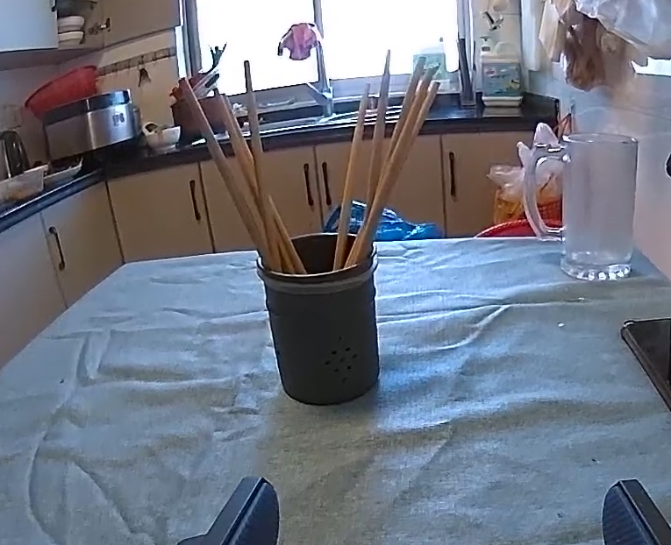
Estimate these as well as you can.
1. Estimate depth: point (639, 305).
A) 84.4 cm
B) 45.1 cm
B) 45.1 cm
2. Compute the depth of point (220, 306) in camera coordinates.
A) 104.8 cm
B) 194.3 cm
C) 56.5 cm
C) 56.5 cm
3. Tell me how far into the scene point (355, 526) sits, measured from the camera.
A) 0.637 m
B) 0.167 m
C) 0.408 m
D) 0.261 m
D) 0.261 m
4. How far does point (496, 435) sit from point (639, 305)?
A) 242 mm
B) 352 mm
A) 242 mm
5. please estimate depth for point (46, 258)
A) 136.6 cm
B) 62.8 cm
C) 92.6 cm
A) 136.6 cm
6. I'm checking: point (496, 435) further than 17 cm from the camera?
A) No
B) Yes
B) Yes
